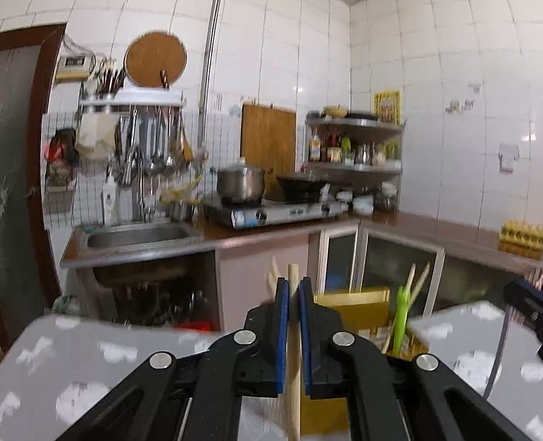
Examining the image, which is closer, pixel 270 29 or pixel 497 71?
pixel 497 71

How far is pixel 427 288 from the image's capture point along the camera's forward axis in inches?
47.99

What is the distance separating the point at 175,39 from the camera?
4.048ft

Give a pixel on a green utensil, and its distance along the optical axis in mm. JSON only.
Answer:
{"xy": [401, 317], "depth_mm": 288}

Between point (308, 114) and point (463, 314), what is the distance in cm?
176.1

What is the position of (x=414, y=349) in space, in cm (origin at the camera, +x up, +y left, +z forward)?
(-14.6, -15.8, 24.7)

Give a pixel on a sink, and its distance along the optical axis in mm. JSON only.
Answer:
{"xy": [136, 236], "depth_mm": 1064}

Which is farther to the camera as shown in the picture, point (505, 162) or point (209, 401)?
point (505, 162)

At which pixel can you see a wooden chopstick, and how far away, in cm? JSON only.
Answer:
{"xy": [293, 422], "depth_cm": 9.4}

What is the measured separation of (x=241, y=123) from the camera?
162.8 centimetres

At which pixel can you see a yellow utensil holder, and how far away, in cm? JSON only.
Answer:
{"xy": [359, 304], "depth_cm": 29.9}

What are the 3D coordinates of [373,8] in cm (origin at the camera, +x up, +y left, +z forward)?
(193.2, -87.8, 175.3)

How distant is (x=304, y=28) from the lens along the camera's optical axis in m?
1.74

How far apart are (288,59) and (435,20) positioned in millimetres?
1223

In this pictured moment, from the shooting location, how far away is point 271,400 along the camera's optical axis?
0.31 meters

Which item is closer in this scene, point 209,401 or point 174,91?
point 209,401

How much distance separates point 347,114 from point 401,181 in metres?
0.65

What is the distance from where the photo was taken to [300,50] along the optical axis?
176.6 centimetres

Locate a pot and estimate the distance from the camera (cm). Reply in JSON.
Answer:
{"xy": [241, 182], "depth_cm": 128.0}

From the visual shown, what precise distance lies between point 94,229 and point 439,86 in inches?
91.18

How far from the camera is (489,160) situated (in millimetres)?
1282

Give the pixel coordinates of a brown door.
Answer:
[1, 169]

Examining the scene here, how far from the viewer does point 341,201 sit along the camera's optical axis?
200.1 centimetres
